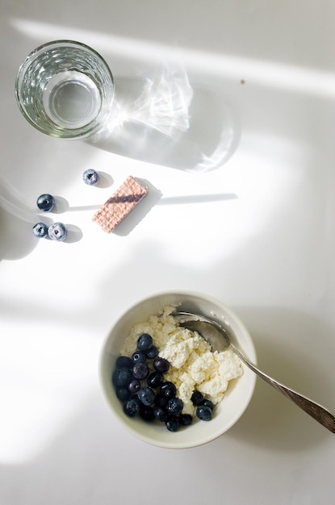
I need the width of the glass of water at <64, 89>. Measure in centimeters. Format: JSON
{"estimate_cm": 8.4}

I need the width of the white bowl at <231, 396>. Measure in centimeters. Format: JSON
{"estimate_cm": 12.1}

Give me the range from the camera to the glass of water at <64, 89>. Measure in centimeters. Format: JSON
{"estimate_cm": 65.0}

